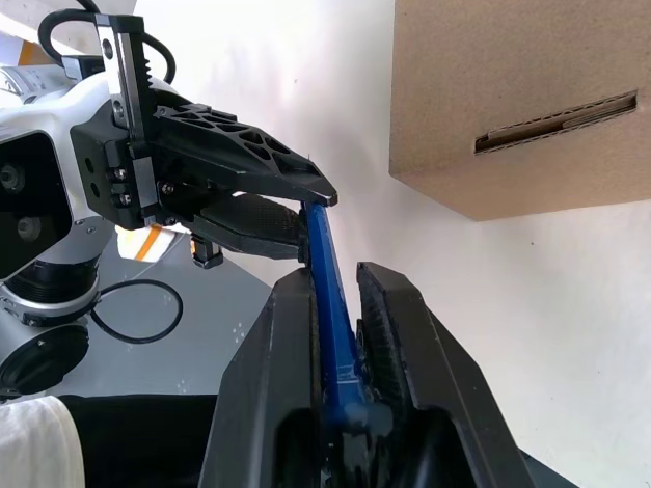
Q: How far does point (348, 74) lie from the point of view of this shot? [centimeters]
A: Roughly 26 cm.
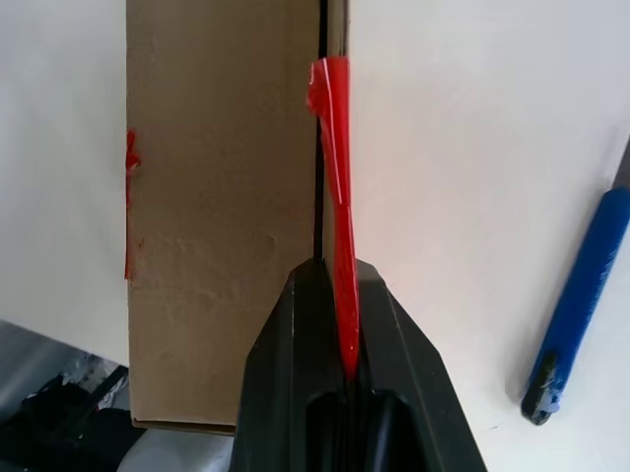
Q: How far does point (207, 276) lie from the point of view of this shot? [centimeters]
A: Roughly 10 cm.
